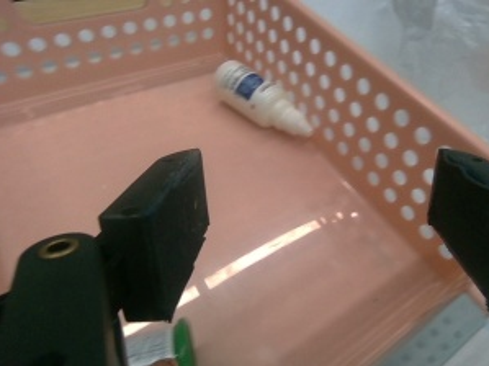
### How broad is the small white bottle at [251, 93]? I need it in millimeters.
30 millimeters.

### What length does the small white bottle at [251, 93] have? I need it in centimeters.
8.2 centimeters.

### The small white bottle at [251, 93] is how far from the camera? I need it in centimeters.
24.5 centimeters.

